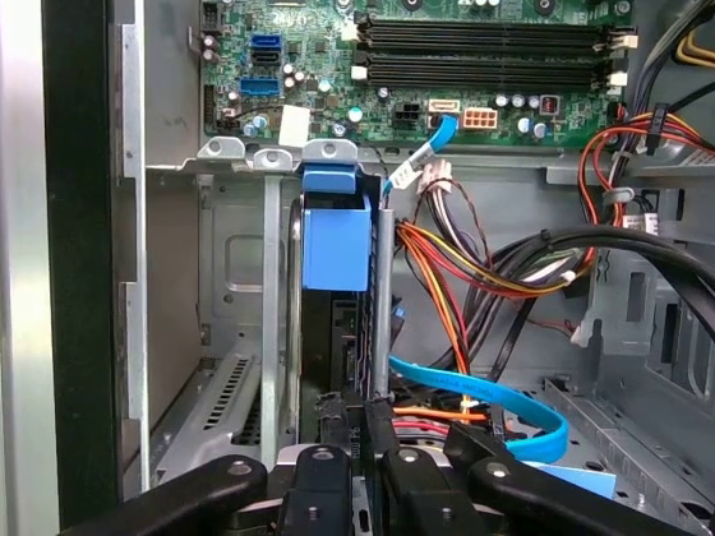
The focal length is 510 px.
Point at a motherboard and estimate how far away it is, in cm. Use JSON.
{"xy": [378, 28], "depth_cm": 28.2}
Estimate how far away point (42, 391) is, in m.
0.34
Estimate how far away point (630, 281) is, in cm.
25.7
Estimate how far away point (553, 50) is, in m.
0.28
